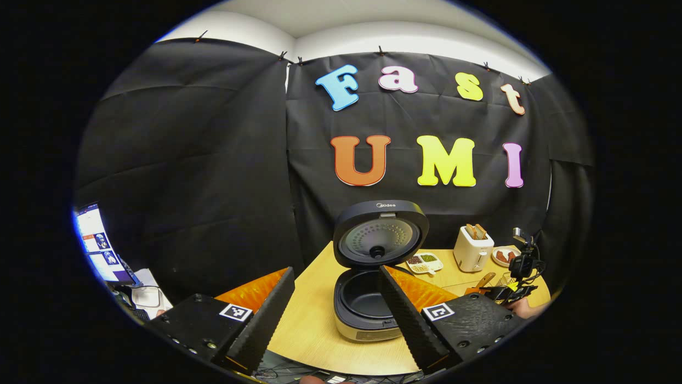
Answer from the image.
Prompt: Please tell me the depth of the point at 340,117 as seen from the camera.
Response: 34.6 inches

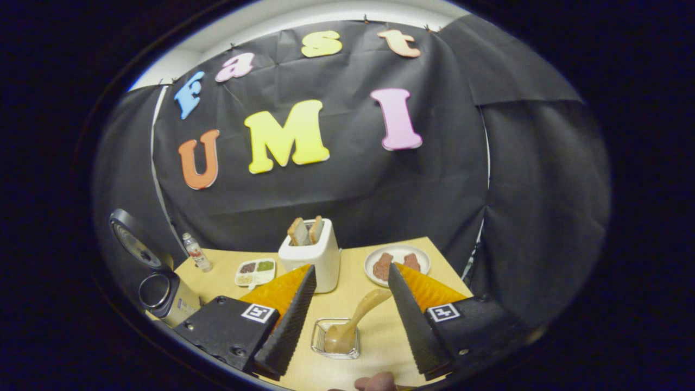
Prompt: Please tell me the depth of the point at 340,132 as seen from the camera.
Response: 25.2 inches

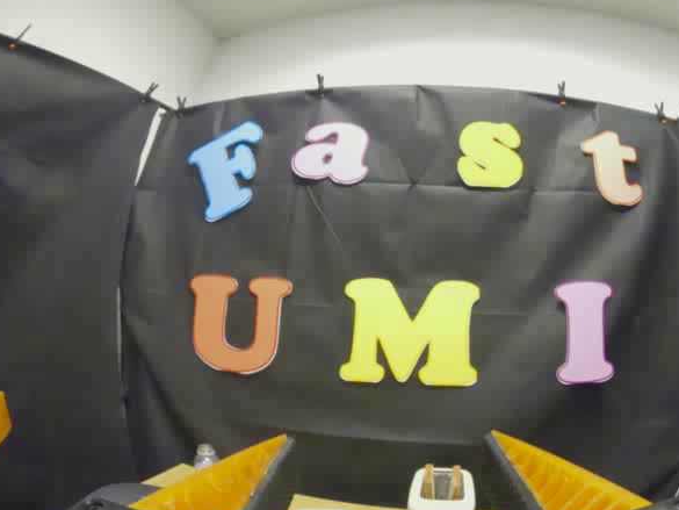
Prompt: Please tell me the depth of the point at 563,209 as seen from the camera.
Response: 36.6 inches

